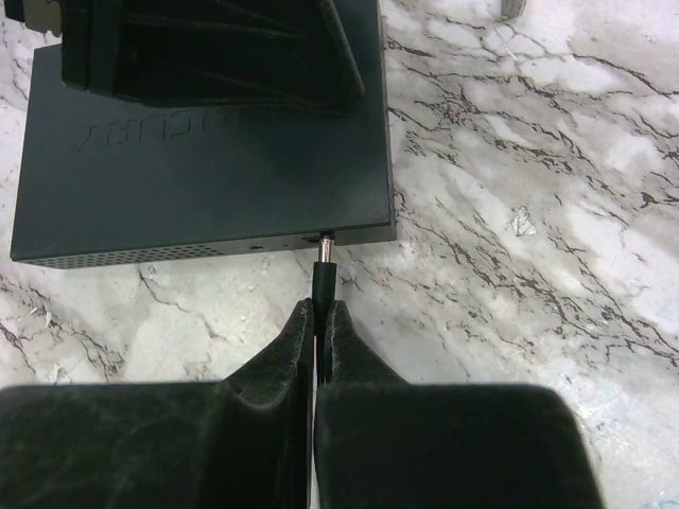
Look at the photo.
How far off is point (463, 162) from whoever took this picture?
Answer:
Around 6.4 inches.
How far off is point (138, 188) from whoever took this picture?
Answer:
Around 6.4 inches.
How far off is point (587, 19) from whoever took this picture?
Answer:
Around 6.4 inches.
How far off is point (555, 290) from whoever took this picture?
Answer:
Around 5.8 inches.
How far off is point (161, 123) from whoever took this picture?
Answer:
Around 6.5 inches.
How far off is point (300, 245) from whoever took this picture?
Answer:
Around 6.5 inches.
